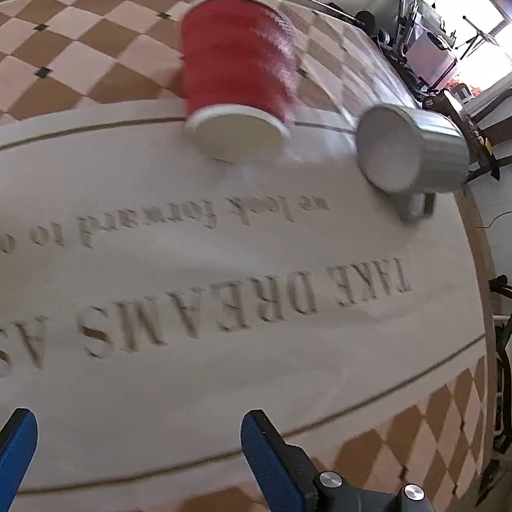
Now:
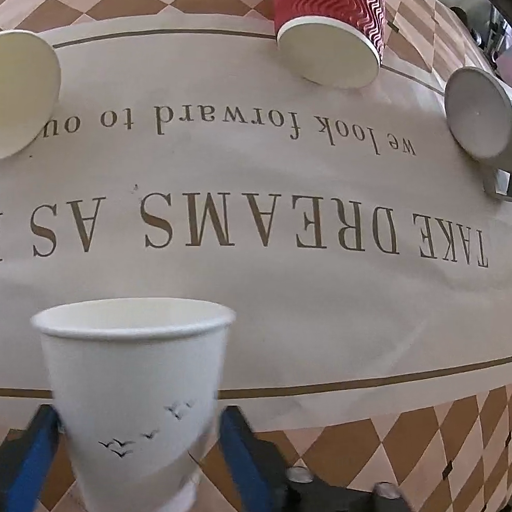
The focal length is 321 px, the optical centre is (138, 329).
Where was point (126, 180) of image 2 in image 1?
[63, 297]
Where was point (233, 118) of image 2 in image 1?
[153, 219]
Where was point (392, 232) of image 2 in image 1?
[308, 293]
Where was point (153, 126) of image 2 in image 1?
[81, 239]
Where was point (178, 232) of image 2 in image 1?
[116, 340]
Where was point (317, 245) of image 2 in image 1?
[240, 326]
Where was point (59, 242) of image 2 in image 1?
[13, 362]
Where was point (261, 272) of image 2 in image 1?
[193, 362]
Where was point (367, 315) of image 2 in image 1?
[295, 374]
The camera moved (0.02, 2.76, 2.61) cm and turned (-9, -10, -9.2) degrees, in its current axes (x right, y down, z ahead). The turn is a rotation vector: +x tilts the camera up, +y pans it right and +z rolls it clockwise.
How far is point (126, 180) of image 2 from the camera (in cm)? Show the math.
Match in image 1: (63, 297)
Lens distortion: too large to triangulate
Estimated depth ≈ 15.7 cm
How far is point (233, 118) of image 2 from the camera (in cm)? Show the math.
Match in image 1: (153, 219)
Lens distortion: too large to triangulate
Estimated depth ≈ 14.7 cm
